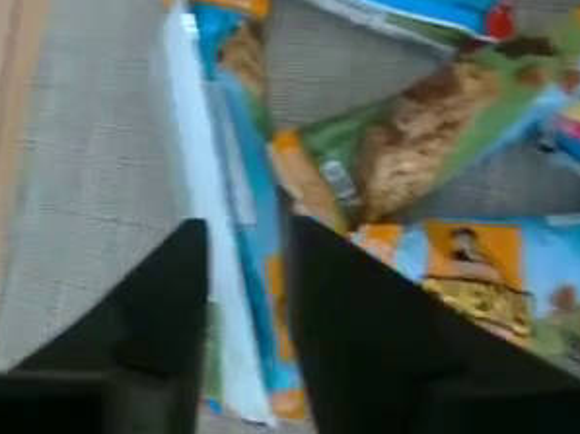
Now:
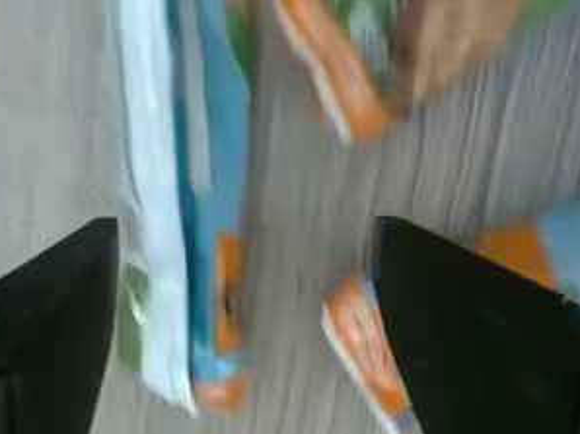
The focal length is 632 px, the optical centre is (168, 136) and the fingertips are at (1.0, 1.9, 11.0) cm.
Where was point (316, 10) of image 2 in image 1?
[299, 159]
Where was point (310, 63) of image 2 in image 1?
[294, 193]
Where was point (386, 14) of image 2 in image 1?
[349, 163]
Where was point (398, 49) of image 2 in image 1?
[357, 186]
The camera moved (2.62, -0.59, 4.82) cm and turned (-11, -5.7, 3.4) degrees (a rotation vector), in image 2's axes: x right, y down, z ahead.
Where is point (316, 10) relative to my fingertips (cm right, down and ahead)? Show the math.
Match in image 1: (299, 159)
Lens distortion: small
With the camera's turn undone = (299, 159) rotated by (11, 5.7, -3.4) degrees = (366, 26)
Disparity in x = 366 - 316 = 50 px
Pixels from centre = 366 - 168 = 198 px
Depth = (focal length * move right - pixels from centre * move ahead) / disparity = (632 * 2.62 - 198 * 4.82) / 50 = (1655.84 - 954.36) / 50 = 701.48 / 50 = 14.0 cm
Right of the camera = (x - centre x) * depth / focal length = (316 - 168) * 14.0 / 632 = 3.3 cm
Down from the camera = (y - centre y) * depth / focal length = (10 - 136) * 14.0 / 632 = -2.8 cm
From the fingertips = (right, down, depth) - fingertips = (3.3, -2.8, 14.0) - (1.0, 1.9, 11.0) = (2.3, -4.7, 3.0) cm
Between the fingers? no
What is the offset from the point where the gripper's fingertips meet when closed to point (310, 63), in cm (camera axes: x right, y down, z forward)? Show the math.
Match in image 1: (294, 193)
Lens distortion: small
With the camera's turn undone = (294, 193) rotated by (11, 5.7, -3.4) degrees = (361, 61)
Disparity in x = 361 - 310 = 51 px
Pixels from centre = 361 - 168 = 193 px
Depth = (focal length * move right - pixels from centre * move ahead) / disparity = (632 * 2.62 - 193 * 4.82) / 51 = (1655.84 - 930.26) / 51 = 725.58 / 51 = 14.2 cm
Right of the camera = (x - centre x) * depth / focal length = (310 - 168) * 14.2 / 632 = 3.2 cm
Down from the camera = (y - centre y) * depth / focal length = (63 - 136) * 14.2 / 632 = -1.6 cm
From the fingertips = (right, down, depth) - fingertips = (3.2, -1.6, 14.2) - (1.0, 1.9, 11.0) = (2.2, -3.5, 3.2) cm
Between the fingers? no
